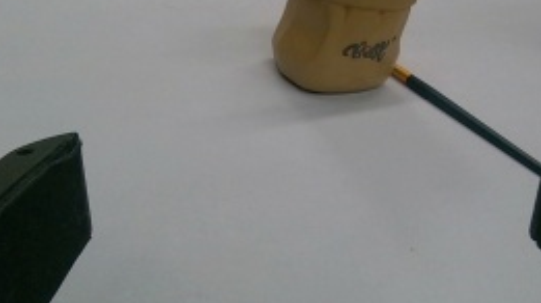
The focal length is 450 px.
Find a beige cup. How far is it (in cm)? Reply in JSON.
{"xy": [345, 17], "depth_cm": 25.9}
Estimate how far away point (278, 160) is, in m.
0.226
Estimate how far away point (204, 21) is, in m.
0.357
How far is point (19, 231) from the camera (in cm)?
6.9
